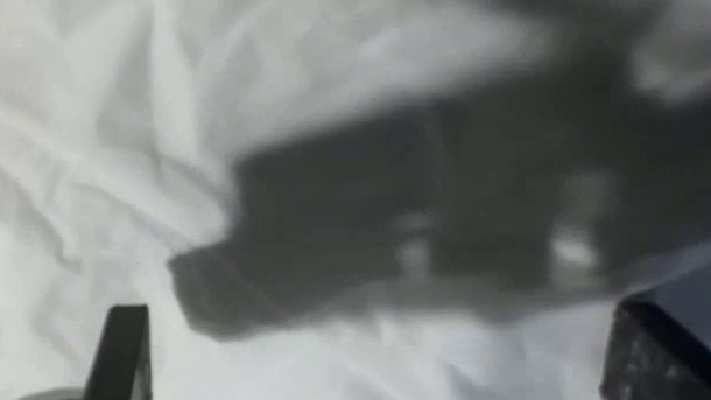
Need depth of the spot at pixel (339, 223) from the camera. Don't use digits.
sixteen centimetres
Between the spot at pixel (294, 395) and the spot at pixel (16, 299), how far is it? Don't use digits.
six centimetres
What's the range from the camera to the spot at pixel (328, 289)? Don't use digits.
seventeen centimetres
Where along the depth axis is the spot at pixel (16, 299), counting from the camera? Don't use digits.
seventeen centimetres
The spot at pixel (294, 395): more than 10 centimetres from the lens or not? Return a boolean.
true
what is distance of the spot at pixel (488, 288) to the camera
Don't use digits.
seventeen centimetres
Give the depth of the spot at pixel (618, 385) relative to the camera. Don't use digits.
seventeen centimetres
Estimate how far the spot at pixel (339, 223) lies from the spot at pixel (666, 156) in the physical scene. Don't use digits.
six centimetres
